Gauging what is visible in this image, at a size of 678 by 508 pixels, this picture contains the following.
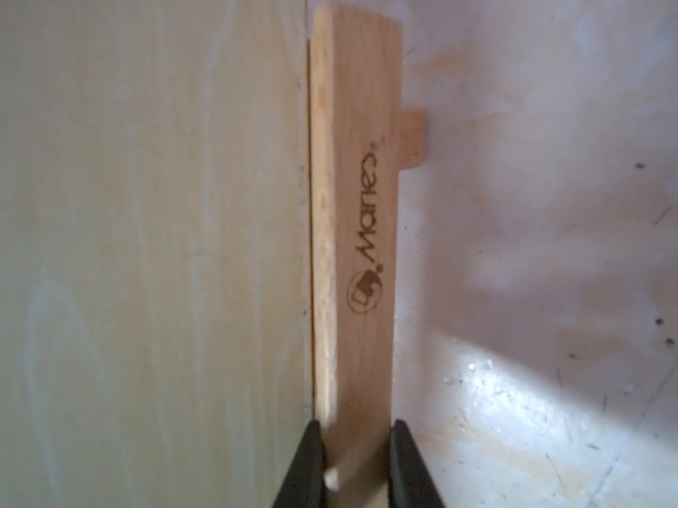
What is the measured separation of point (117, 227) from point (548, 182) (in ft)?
0.37

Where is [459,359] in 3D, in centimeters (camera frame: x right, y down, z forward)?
(4.6, 3.7, 12.0)

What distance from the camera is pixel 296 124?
83mm

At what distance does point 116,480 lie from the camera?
0.07 metres

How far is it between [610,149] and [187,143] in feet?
0.36

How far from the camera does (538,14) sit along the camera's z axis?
92mm

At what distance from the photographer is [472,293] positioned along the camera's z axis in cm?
11.4

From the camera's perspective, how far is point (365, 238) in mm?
79

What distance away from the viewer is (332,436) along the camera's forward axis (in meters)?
0.08

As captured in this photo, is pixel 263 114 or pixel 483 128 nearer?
pixel 263 114

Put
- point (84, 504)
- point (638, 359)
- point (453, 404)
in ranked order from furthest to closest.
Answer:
point (453, 404), point (638, 359), point (84, 504)

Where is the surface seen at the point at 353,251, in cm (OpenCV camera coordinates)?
(0.4, -0.1, 7.8)

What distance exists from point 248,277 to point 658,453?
4.94 inches

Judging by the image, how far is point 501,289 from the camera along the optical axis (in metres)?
0.11

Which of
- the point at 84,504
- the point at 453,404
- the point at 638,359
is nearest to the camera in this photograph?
the point at 84,504

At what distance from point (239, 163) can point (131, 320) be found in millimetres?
40

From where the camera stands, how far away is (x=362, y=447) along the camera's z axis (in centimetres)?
8.5

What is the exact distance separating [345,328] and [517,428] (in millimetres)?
80

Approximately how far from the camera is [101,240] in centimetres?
6.3

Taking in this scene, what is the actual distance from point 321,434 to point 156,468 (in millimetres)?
40

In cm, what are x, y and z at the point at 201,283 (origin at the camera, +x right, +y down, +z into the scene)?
(-3.2, 0.7, 7.6)

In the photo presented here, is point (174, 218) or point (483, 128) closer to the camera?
point (174, 218)

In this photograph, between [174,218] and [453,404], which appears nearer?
[174,218]
